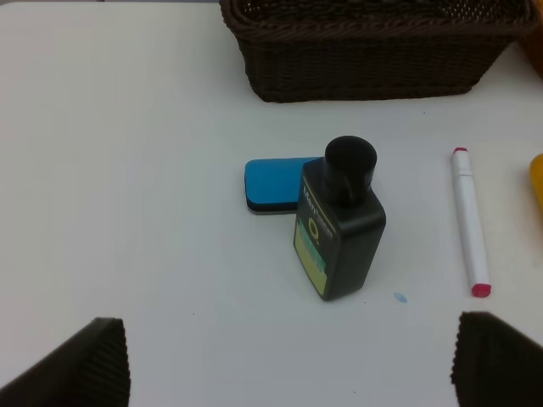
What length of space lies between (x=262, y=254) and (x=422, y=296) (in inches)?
5.19

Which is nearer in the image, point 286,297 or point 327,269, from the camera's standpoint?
point 327,269

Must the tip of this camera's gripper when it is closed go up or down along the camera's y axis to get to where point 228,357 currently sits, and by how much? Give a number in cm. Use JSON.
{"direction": "down", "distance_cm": 7.8}

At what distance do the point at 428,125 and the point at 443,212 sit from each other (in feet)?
0.35

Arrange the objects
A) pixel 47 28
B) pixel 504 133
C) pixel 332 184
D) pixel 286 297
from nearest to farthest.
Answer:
pixel 332 184, pixel 286 297, pixel 504 133, pixel 47 28

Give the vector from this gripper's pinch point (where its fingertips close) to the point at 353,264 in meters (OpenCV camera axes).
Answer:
(0.050, 0.010, 0.233)

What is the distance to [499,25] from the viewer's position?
454 millimetres

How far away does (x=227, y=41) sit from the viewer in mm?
578

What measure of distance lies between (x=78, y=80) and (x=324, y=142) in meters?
0.26

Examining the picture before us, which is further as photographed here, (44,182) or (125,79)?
(125,79)

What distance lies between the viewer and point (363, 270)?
0.37 meters

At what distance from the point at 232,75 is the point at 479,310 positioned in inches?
13.08

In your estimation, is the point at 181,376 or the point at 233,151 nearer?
the point at 181,376

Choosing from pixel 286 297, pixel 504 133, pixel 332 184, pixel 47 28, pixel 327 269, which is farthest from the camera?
pixel 47 28

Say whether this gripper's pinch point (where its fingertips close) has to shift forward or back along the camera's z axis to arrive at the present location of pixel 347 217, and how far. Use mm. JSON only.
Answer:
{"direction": "forward", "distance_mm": 200}

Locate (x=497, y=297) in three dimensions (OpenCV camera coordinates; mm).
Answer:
(176, 72, 413)

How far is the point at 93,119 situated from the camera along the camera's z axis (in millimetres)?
497

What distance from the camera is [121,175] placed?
46.0 cm

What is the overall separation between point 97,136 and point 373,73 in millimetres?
269

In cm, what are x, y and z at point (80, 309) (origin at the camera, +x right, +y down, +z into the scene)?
(-14.6, 7.7, 38.6)

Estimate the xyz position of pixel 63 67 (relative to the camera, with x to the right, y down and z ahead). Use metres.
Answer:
(-0.219, -0.144, 0.535)

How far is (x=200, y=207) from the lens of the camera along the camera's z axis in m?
0.45

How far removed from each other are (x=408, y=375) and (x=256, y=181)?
19.6cm

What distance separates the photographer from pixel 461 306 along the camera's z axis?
40.6cm

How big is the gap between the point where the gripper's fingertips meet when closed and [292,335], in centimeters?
26.9

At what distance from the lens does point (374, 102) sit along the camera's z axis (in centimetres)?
53.6

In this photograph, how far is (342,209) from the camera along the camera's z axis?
326mm
